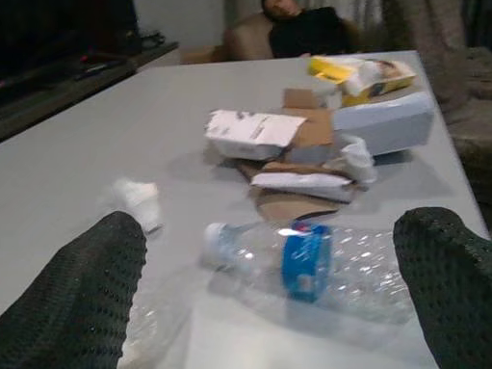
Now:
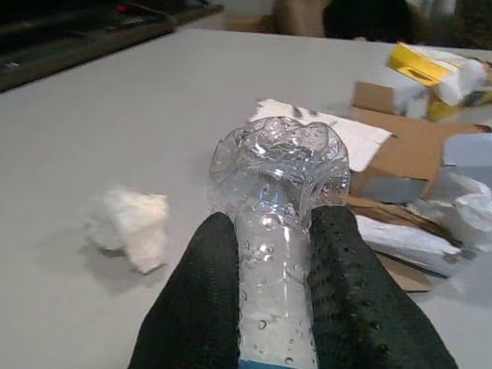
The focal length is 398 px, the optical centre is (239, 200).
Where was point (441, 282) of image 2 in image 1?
[345, 206]
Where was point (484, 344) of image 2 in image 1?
[371, 234]
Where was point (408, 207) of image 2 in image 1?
[324, 165]
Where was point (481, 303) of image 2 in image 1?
[372, 214]
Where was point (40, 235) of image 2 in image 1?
[67, 226]
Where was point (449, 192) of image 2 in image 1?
[340, 146]
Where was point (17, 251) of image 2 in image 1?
[54, 237]
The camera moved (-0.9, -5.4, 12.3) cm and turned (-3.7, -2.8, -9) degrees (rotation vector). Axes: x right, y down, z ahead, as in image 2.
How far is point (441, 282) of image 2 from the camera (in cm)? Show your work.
Match in image 1: (345, 206)
Lens distortion: small
Without the rotation = (345, 206) rotated by (3.7, 2.8, 9) degrees = (366, 199)
Disparity in y = 199 - 282 = -83 px
Pixels from centre = 199 - 200 = -1 px
Depth = (focal length * move down - pixels from centre * move ahead) / disparity = (398 * (-5.4) - (-1) * 12.3) / (-83) = (-2149.2 - (-12.3)) / (-83) = -2136.9 / (-83) = 25.7 cm
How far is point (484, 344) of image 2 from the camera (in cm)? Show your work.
Match in image 1: (371, 234)
Lens distortion: small
Without the rotation = (371, 234) rotated by (3.7, 2.8, 9) degrees = (387, 231)
Disparity in y = 231 - 344 = -113 px
Pixels from centre = 231 - 200 = 31 px
Depth = (focal length * move down - pixels from centre * move ahead) / disparity = (398 * (-5.4) - 31 * 12.3) / (-113) = (-2149.2 - 381.3) / (-113) = -2530.5 / (-113) = 22.4 cm
